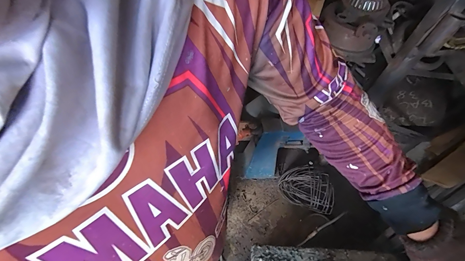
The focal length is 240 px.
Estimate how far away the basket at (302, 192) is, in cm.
134.7
